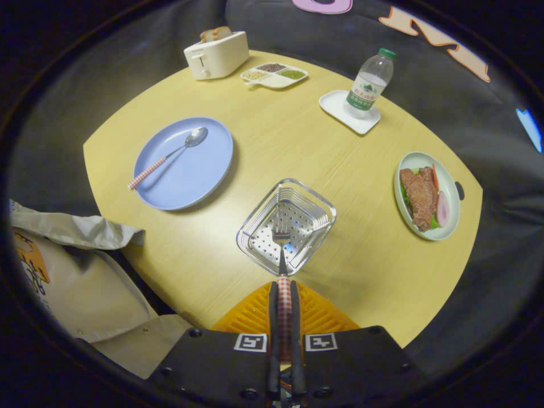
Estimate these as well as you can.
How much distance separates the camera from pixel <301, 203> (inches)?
10.9 inches.
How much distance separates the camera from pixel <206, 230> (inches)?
11.8 inches.
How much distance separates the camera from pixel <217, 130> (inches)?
13.0 inches.
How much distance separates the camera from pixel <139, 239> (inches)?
11.7 inches.
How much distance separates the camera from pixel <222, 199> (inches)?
12.4 inches.
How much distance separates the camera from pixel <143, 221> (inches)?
12.1 inches.
